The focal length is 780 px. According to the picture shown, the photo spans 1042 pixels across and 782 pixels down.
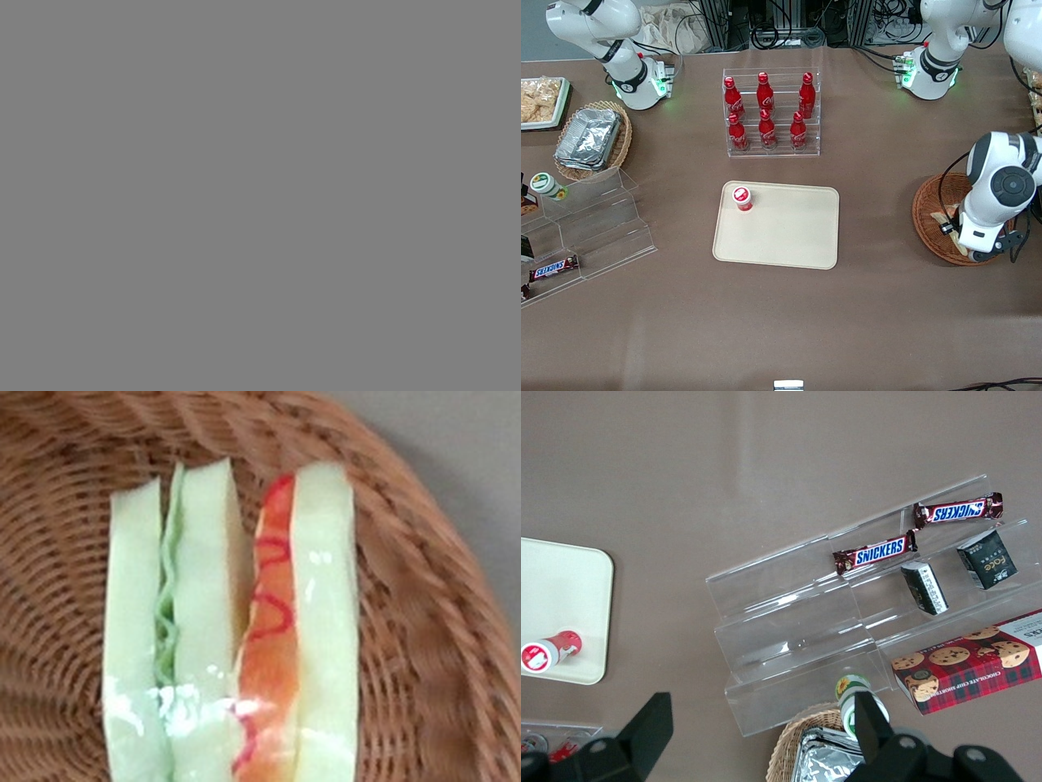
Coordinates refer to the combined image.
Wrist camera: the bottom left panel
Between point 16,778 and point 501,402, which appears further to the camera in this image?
point 16,778

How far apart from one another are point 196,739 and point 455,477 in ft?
0.61

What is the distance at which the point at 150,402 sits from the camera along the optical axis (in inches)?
10.31

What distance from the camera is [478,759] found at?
0.24 metres

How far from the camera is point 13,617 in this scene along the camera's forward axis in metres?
0.32

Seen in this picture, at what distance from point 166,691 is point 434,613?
14.0 cm

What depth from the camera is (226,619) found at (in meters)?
0.13

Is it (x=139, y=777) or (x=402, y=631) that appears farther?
(x=402, y=631)

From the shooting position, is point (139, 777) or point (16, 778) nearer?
point (139, 777)

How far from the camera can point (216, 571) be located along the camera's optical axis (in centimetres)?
12.9

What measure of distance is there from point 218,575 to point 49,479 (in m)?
0.19

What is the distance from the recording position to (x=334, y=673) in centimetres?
12.3

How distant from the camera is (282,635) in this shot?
124mm

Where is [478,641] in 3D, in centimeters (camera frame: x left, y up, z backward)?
(-6.8, -1.7, -23.5)

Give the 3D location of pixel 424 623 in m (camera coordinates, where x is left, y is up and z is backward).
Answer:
(-0.055, -0.012, -0.254)

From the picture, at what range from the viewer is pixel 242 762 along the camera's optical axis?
0.392ft
